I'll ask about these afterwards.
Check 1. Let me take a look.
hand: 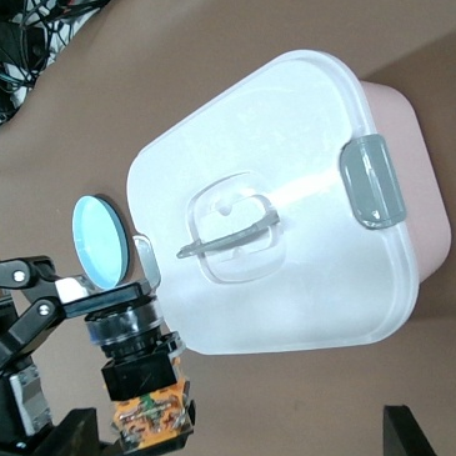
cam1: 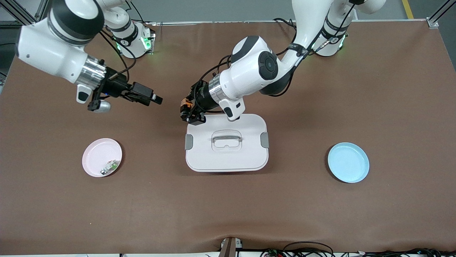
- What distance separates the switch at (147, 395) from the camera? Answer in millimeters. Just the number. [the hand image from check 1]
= 227
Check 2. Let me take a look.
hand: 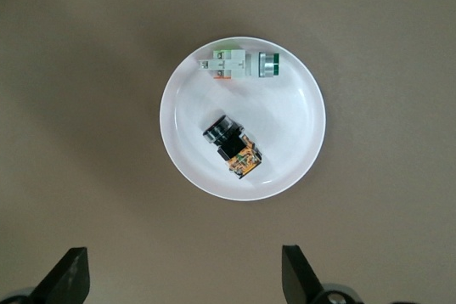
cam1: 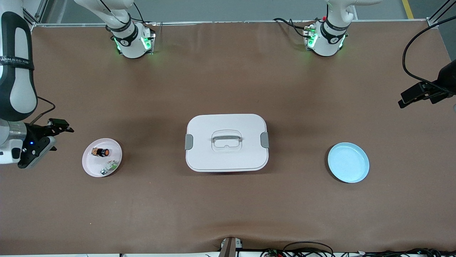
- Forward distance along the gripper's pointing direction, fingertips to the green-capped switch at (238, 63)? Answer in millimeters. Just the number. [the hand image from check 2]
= 184
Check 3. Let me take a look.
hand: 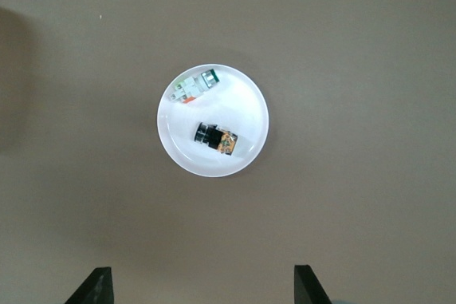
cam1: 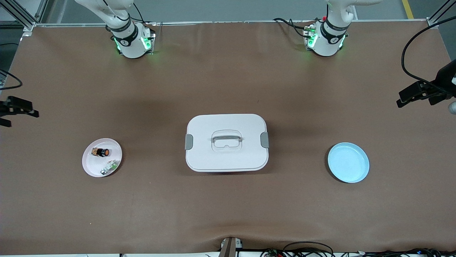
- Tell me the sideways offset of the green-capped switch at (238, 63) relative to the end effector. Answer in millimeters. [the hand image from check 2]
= 45 right
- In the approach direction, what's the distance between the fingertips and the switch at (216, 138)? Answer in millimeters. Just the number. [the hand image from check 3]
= 349
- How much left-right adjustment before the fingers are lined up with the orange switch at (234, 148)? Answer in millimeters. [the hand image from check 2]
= 43 right
